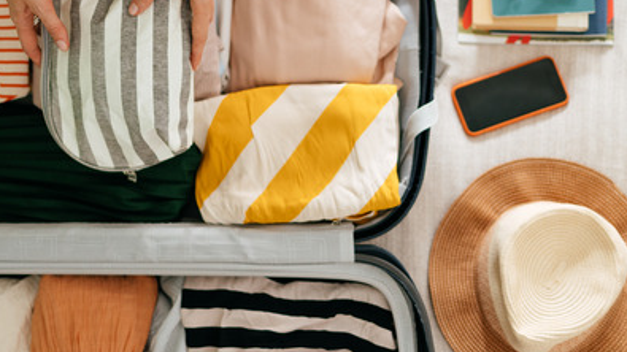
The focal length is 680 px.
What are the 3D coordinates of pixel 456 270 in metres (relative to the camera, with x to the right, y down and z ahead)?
(0.23, 0.15, 1.18)

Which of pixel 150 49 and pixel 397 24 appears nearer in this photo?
pixel 150 49

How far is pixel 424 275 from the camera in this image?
1184mm

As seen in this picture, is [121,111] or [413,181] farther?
[413,181]

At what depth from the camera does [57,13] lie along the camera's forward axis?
86cm

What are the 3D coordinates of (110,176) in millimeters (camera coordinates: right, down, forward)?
(-300, 2, 975)

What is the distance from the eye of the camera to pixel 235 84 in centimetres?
104

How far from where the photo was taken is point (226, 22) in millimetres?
1019

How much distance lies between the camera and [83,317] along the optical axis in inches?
39.4

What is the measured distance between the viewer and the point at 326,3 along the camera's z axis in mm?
1002

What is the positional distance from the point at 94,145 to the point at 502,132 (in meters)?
0.70

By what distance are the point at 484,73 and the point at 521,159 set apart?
158mm

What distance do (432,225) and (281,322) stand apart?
1.02ft

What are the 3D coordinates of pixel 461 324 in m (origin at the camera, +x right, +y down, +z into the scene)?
(0.24, 0.24, 1.17)

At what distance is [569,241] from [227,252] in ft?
1.75

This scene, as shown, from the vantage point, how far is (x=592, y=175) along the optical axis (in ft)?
3.99

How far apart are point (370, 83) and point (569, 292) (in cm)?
44

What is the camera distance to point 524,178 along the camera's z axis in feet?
3.93

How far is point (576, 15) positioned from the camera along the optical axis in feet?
3.91

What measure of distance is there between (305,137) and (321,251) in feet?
0.55
